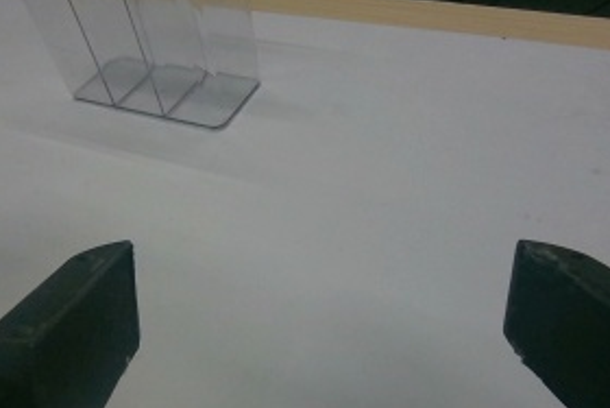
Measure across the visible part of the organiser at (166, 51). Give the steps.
Physical size ≈ 13.3 cm
Edge pixels: (51, 52), (255, 52)
Apparent size = 255 - 51 = 204 px
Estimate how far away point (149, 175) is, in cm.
27.5
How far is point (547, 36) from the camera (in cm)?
36.3
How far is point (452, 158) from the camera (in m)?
0.261
